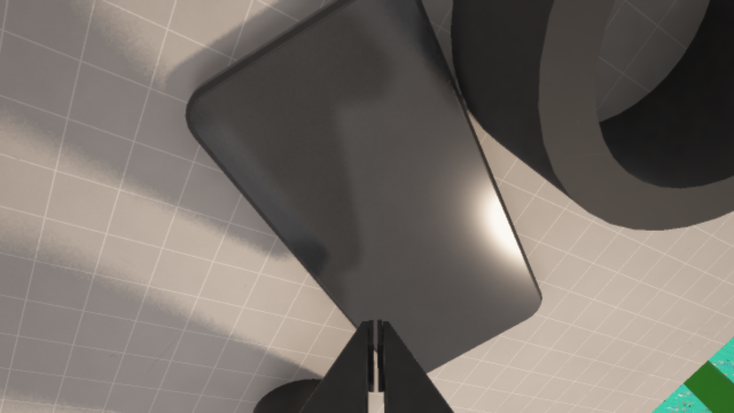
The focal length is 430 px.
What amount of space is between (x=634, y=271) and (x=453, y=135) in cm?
12.7

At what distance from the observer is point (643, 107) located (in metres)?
0.15

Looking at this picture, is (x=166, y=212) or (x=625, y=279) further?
(x=625, y=279)

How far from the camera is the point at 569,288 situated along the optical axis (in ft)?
0.64

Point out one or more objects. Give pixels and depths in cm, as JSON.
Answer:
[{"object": "phone", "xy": [373, 174], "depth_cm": 13.5}]

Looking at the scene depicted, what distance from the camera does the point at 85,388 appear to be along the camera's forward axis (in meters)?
0.16

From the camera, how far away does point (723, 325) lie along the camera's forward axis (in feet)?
0.77

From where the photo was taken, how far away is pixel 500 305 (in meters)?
0.18

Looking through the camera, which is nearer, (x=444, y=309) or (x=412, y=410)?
(x=412, y=410)

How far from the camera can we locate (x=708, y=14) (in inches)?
5.50

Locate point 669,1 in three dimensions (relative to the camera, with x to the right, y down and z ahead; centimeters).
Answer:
(9.6, -6.5, 13.6)

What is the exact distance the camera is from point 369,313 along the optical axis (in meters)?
0.16

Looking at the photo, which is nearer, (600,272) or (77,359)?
(77,359)

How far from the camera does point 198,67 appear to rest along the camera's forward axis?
0.12 metres

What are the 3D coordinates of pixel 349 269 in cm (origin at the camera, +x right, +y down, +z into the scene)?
(-0.6, 2.2, 15.2)

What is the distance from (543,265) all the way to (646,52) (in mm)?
89

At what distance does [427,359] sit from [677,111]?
13.1 cm

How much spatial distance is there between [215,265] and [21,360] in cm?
7.8
